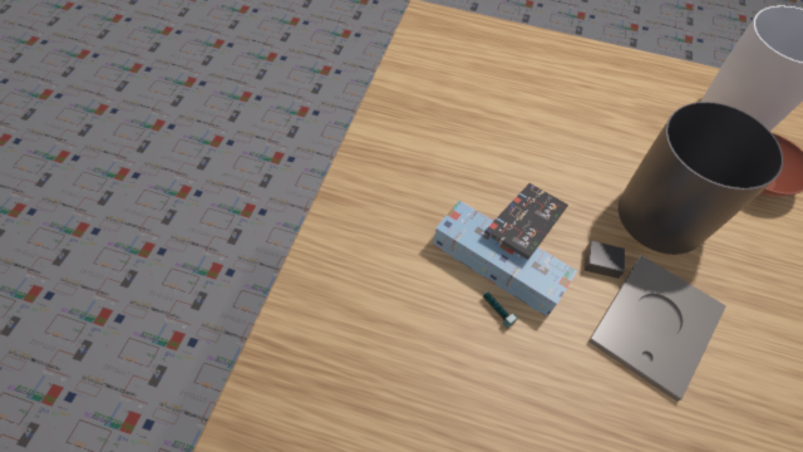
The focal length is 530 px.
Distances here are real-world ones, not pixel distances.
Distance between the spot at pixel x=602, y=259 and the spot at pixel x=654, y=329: 74 mm
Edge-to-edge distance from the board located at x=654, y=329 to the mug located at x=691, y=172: 17 mm
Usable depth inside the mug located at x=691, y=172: 109 mm
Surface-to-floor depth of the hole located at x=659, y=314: 4 mm
